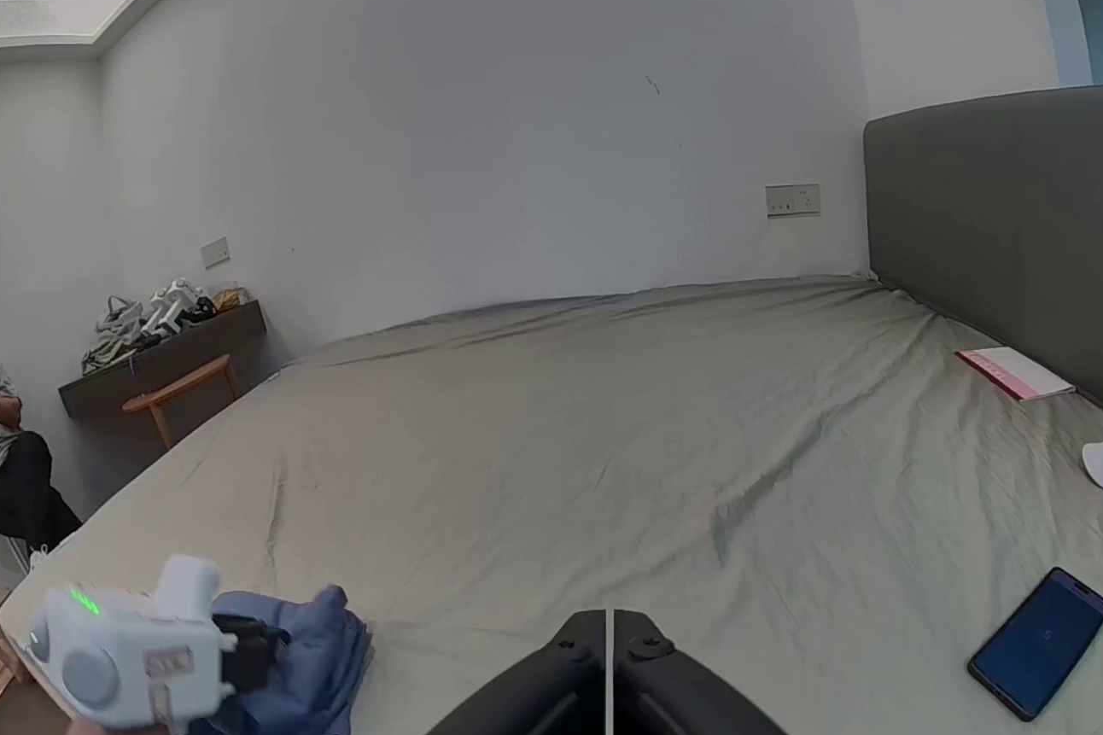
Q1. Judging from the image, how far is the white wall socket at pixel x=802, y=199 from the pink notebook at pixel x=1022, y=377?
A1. Approx. 93.5 centimetres.

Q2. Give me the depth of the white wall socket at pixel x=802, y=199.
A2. Approx. 134.1 centimetres.

